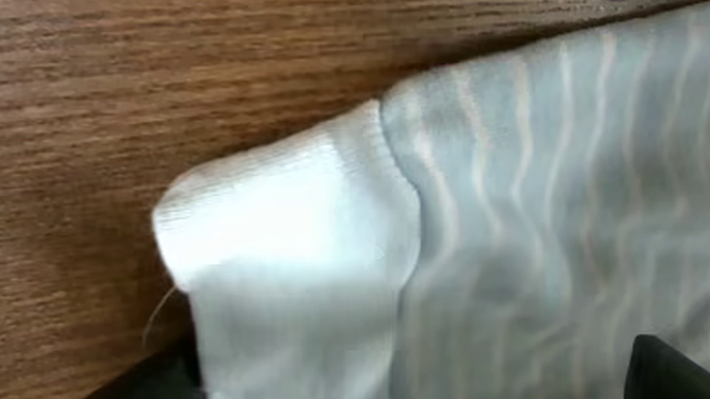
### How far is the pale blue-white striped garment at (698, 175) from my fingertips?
72 millimetres.

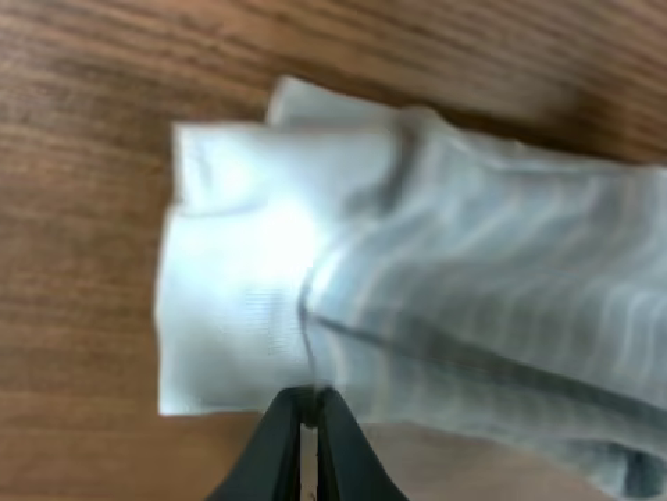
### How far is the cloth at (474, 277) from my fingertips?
54 millimetres.

